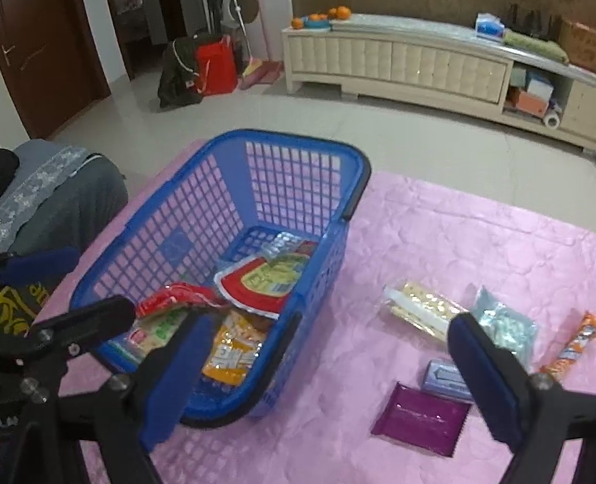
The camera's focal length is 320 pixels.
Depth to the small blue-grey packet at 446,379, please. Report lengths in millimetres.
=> 240
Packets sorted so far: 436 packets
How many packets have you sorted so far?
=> I have sorted 436 packets so far.
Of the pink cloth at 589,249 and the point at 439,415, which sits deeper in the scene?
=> pink cloth at 589,249
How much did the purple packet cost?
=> Can't tell from the photo.
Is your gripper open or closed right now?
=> My gripper is open, with its fingers spread wide apart.
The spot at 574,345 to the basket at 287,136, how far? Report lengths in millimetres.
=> 369
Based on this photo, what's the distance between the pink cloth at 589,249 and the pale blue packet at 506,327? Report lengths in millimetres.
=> 237
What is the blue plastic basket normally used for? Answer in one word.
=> Carrying
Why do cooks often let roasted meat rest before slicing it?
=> Resting helps the meat keep its juices when it is cut.
